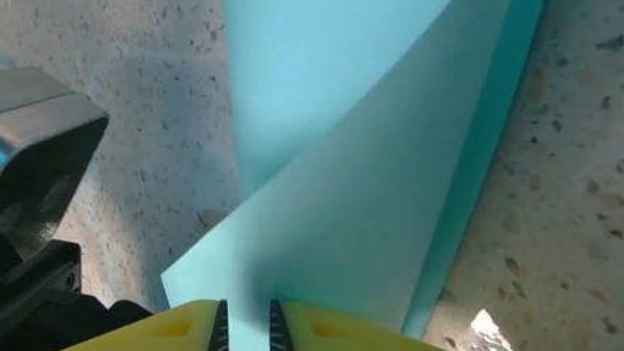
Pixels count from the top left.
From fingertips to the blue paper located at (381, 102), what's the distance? 4 cm
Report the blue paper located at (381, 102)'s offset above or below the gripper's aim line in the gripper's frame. up: 4 cm
